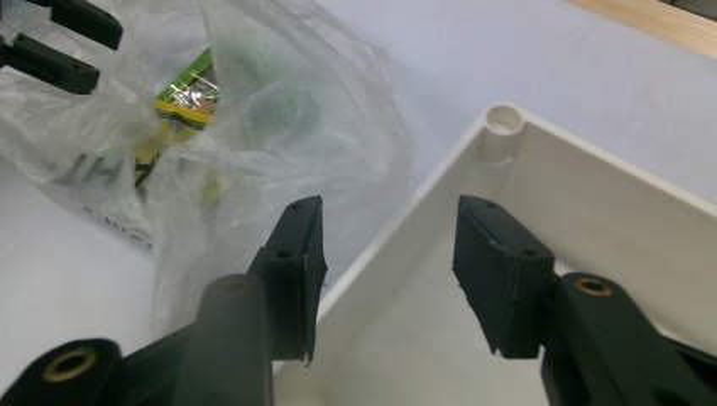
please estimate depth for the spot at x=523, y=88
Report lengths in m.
~0.278 m

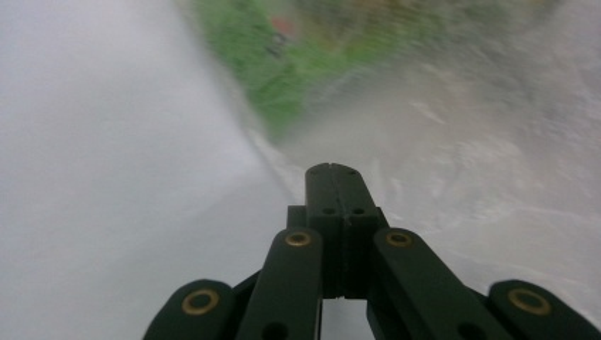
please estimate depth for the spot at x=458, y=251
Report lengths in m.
~0.141 m

